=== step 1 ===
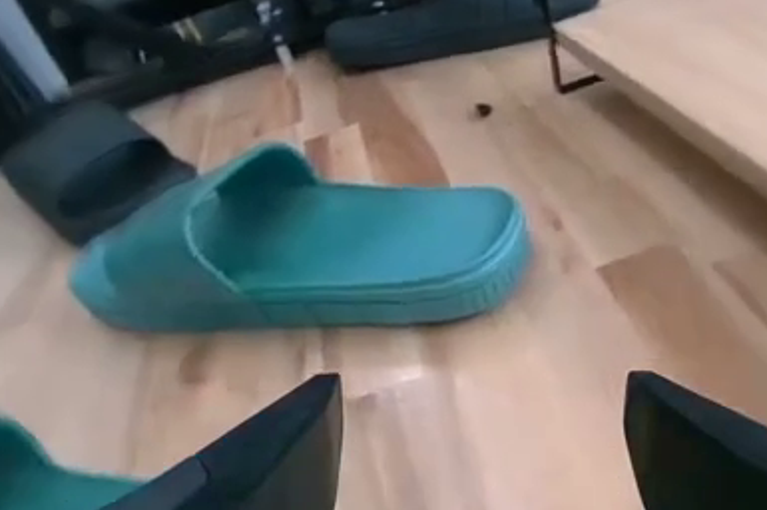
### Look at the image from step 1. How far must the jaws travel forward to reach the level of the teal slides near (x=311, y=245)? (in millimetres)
224 millimetres or so.

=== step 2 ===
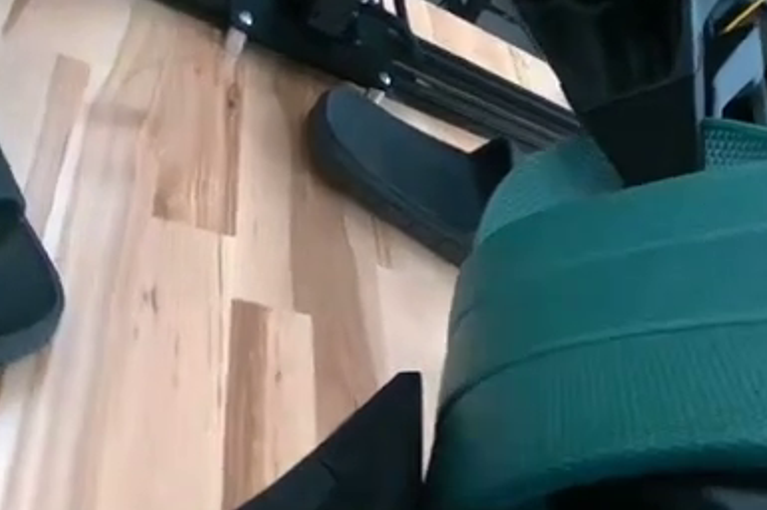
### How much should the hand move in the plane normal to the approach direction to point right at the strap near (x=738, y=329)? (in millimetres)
Shift it 26 millimetres right and 24 millimetres up.

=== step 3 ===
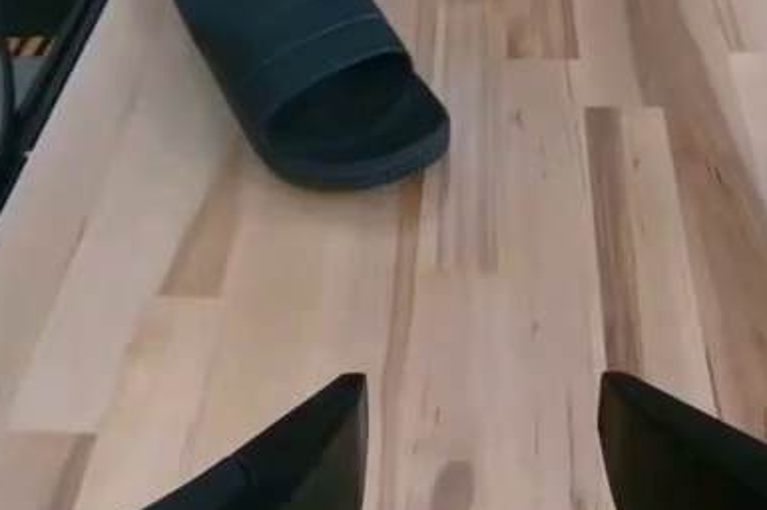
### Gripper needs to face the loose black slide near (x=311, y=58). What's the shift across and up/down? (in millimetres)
Shift it 71 millimetres left and 50 millimetres up.

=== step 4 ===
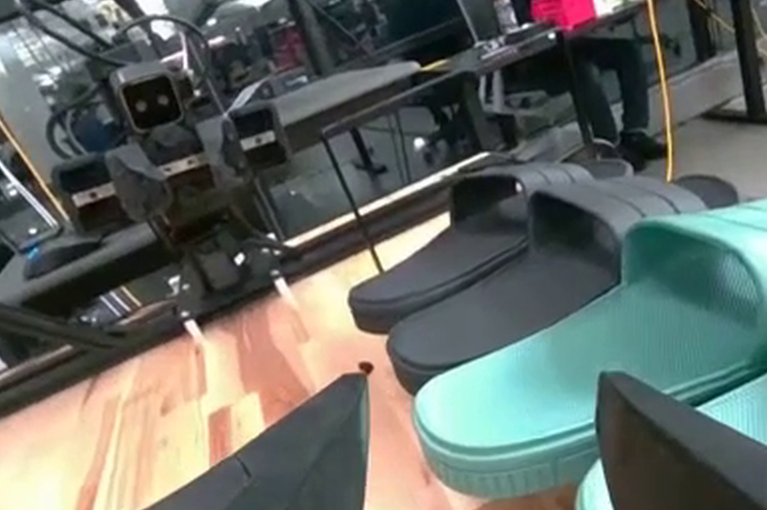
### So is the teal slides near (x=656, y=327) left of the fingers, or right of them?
The teal slides near (x=656, y=327)? right.

